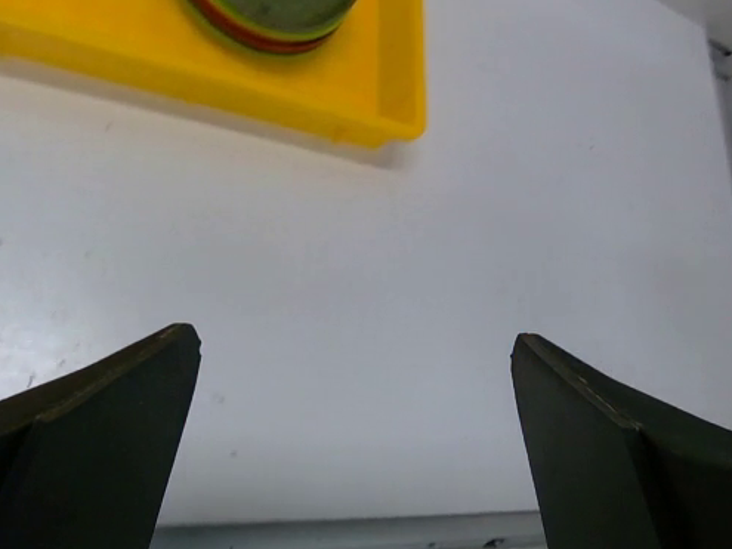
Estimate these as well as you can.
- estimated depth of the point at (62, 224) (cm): 38.9
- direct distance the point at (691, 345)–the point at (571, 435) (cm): 68.9
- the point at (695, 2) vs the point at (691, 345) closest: point at (691, 345)
